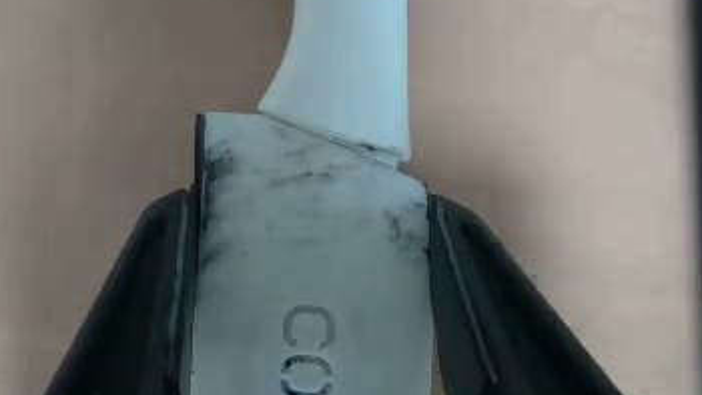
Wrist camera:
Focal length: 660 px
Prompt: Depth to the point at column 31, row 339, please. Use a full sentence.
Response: Seen from the camera, the point at column 31, row 339 lies at a depth of 12.4cm.

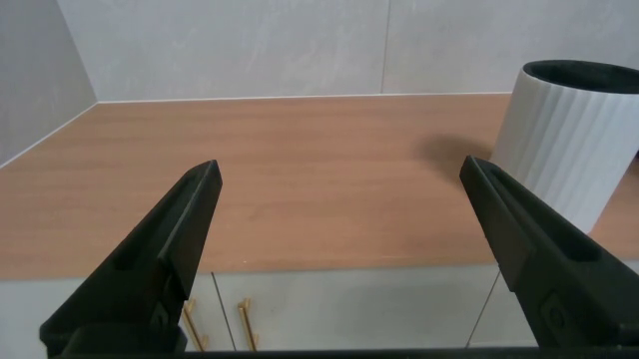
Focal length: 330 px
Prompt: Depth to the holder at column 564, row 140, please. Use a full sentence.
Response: Seen from the camera, the holder at column 564, row 140 lies at a depth of 36.1cm.

